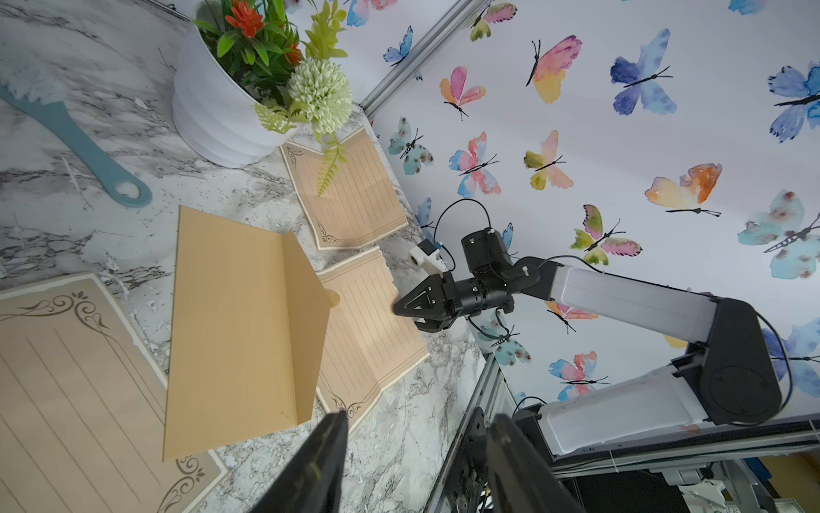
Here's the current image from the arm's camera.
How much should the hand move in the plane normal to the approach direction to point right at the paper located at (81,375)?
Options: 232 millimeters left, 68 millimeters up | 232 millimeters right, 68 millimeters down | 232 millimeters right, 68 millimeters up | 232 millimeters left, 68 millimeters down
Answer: 232 millimeters left, 68 millimeters down
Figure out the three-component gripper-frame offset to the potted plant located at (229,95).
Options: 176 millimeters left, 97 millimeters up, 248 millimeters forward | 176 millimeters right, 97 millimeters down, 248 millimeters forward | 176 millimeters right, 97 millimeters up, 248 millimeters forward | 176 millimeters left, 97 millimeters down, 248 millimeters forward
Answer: 176 millimeters left, 97 millimeters up, 248 millimeters forward
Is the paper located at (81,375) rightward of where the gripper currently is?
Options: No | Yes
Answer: No
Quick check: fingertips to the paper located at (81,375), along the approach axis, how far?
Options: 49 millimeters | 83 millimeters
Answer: 83 millimeters
